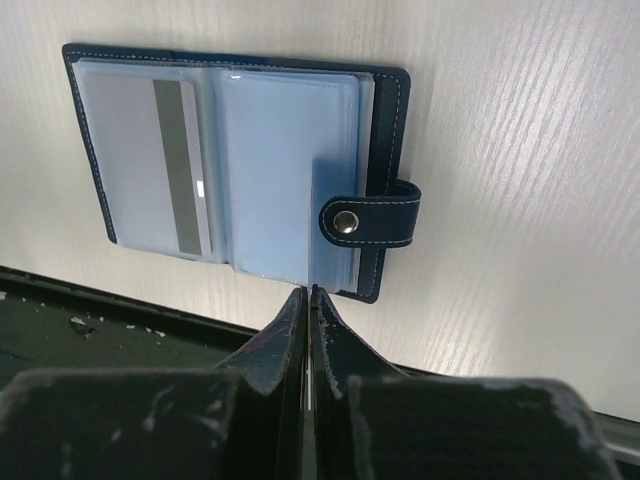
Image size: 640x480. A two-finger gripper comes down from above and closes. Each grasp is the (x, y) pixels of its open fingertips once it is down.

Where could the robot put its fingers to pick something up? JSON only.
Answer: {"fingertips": [[368, 260], [376, 160]]}

